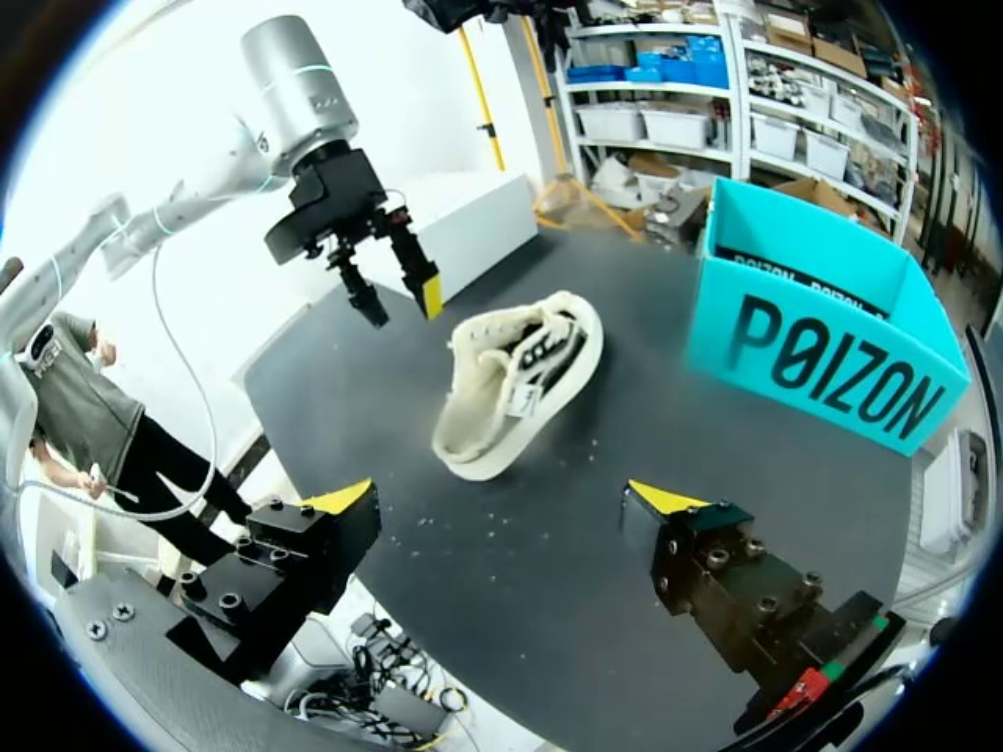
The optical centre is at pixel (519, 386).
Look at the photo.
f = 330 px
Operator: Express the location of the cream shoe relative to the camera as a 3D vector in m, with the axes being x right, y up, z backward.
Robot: [0.010, -0.012, -0.321]
